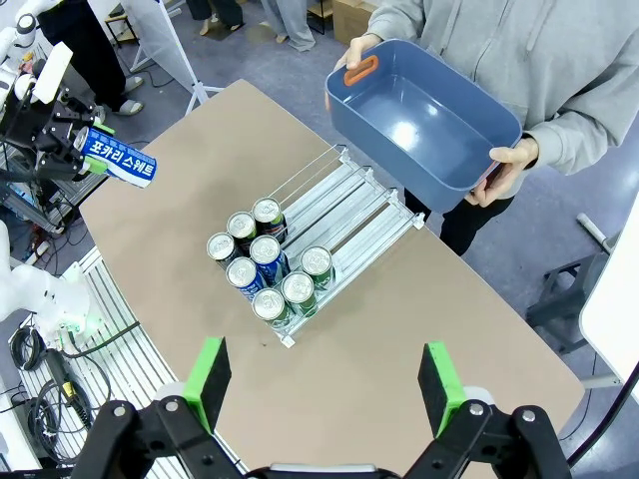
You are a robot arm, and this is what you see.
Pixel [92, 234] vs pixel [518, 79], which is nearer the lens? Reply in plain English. pixel [518, 79]
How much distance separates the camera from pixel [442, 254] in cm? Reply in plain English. Its depth is about 71.3 cm.
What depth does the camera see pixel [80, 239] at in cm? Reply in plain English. Maybe 176.7 cm.
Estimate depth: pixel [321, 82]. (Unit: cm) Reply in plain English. Close to 205.3 cm.
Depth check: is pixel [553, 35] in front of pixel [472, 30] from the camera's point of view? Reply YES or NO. YES
